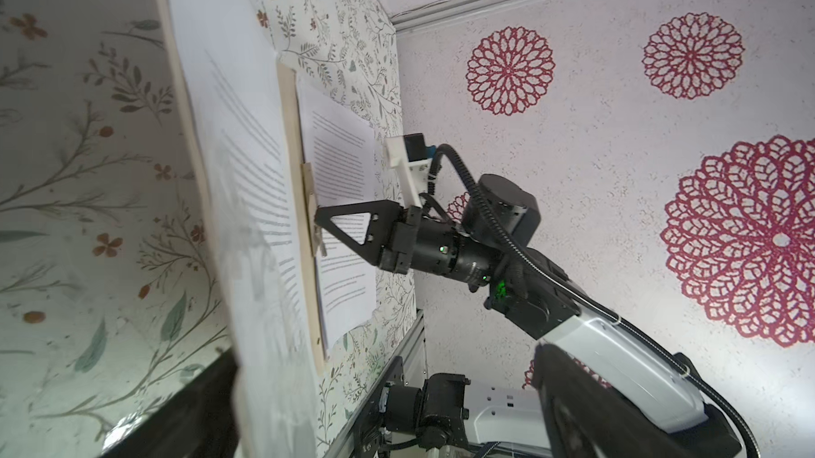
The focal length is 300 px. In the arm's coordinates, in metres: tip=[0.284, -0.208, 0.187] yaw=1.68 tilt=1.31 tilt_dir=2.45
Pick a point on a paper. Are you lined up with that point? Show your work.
Paper: at (336, 134)
Spot straight below the gripper: (48, 329)
Gap right in the picture ≈ 0.259 m
Gap up in the picture ≈ 0.216 m
Picture right, in the arm's axes = (cos(yaw), sin(yaw)) = (cos(1.68), sin(1.68)) = (-0.109, 0.994)
Picture up, in the arm's axes = (-sin(yaw), cos(yaw)) = (-0.994, -0.109)
Move = gap right × picture right + gap up × picture up = 0.259 × (-0.109, 0.994) + 0.216 × (-0.994, -0.109) = (-0.243, 0.234) m
Target = tip + move = (0.284, -0.208) + (-0.243, 0.234) = (0.041, 0.026) m
Distance to move = √((-0.243)² + 0.234²) = 0.337 m
Lined up (within 0.02 m)? 0.337 ≥ 0.02, so no
